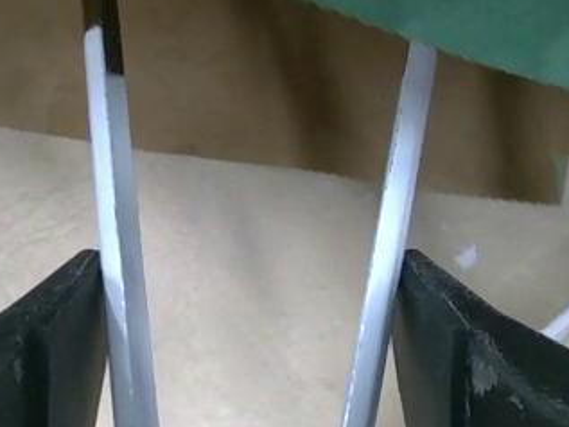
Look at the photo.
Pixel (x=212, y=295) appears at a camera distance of 24 cm.
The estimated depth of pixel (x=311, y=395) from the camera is 23 cm.
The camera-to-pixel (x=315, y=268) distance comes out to 23 cm.
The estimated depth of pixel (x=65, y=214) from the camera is 24 cm.
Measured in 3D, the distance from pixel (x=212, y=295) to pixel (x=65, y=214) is 5 cm.
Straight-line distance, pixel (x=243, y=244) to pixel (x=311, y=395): 5 cm.
